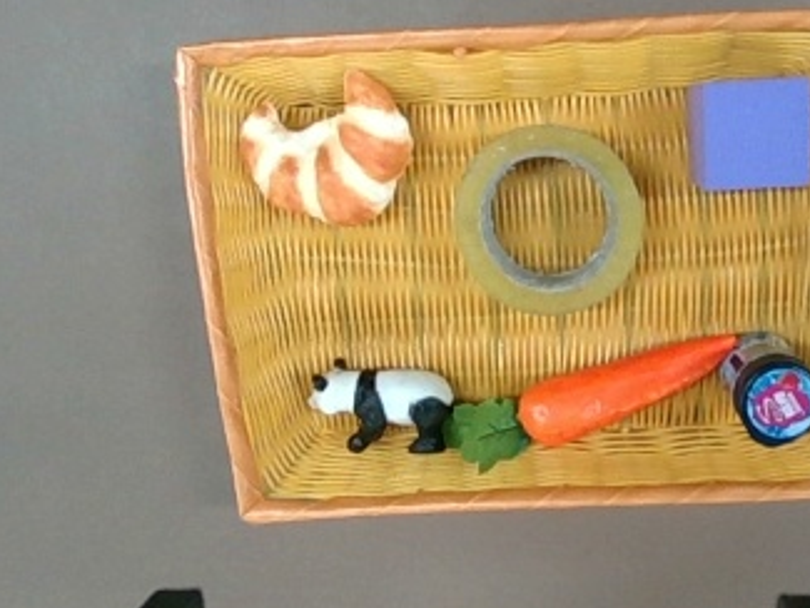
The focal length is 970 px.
Quick check: is the tape too wide for fingers that open to 46 mm?
(1) Yes (2) No
Answer: 1
To reach the tray seen at (282,335) in this image, which way should the tape go vertically?
(1) up (2) down
Answer: 2
For the tape to end up at the tray seen at (282,335), does it shift right or left?
(1) left (2) right
Answer: 1
